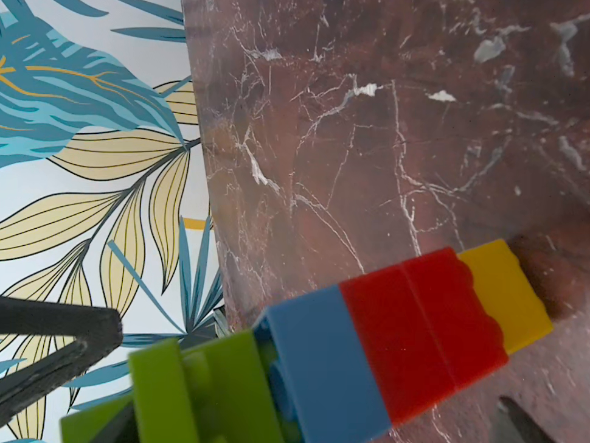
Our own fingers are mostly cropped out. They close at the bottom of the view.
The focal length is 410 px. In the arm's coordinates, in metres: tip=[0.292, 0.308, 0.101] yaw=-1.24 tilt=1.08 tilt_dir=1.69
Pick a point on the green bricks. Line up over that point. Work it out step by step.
Green bricks: pixel (205, 414)
Where the gripper would land: (525, 327)
Error right in the image ~ -0.003 m
Error up in the image ~ 0.009 m (measured in the arm's xy plane; from this camera angle, the point appears below the landing spot)
Image right, in the arm's axes = (cos(yaw), sin(yaw)) = (cos(-1.24), sin(-1.24)) = (0.325, -0.946)
Image up, in the arm's axes = (-sin(yaw), cos(yaw)) = (0.946, 0.325)
Move = error right * image right + error up * image up = -0.003 * (0.325, -0.946) + 0.009 * (0.946, 0.325) = (0.008, 0.006) m
Goal = tip + move = (0.292, 0.308) + (0.008, 0.006) = (0.300, 0.314) m
Distance to move = sqrt(0.008**2 + 0.006**2) = 0.010 m
Already lined up (within 0.02 m)? 0.010 < 0.02, so yes
